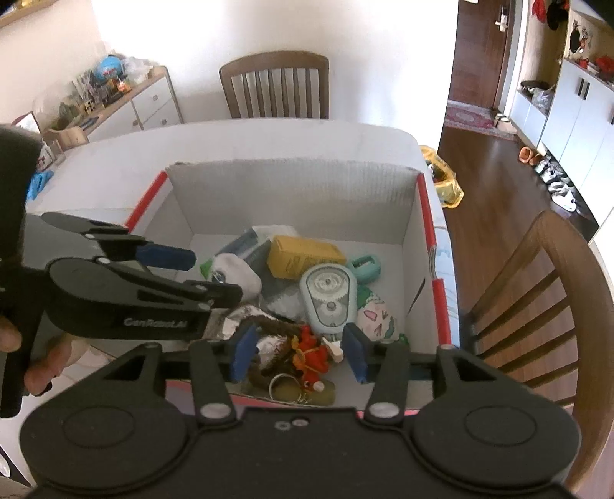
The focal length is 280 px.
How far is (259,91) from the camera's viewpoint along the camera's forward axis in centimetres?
106.4

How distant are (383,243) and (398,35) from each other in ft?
3.404

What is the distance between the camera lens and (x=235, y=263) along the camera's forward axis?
9.72 inches

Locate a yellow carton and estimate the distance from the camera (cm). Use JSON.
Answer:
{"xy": [303, 255], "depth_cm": 25.9}

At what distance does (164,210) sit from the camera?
294mm

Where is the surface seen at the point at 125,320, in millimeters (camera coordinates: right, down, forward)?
(-77, 26, 106)

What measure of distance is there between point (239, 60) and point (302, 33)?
279mm

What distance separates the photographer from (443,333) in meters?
0.156

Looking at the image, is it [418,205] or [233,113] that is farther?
[233,113]

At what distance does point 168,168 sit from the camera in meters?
0.284

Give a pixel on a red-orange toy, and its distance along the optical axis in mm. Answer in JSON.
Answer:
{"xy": [311, 351], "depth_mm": 207}

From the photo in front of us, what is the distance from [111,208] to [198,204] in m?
0.256

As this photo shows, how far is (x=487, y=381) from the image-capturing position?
6.0 centimetres

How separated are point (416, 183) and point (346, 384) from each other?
0.198 m

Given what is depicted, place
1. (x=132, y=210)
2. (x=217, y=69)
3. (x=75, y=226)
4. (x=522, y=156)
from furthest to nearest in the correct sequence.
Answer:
(x=522, y=156) > (x=217, y=69) > (x=132, y=210) > (x=75, y=226)

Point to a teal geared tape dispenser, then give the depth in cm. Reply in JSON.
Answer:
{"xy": [328, 298], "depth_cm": 23.5}

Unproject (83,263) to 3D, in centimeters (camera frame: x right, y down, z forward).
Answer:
(-10.7, 0.1, 11.1)

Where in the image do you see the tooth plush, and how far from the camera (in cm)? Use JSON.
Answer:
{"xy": [234, 275], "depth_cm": 24.0}

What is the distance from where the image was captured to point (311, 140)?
1.599 ft

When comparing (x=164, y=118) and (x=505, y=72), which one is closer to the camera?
(x=164, y=118)

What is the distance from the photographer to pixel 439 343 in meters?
0.155
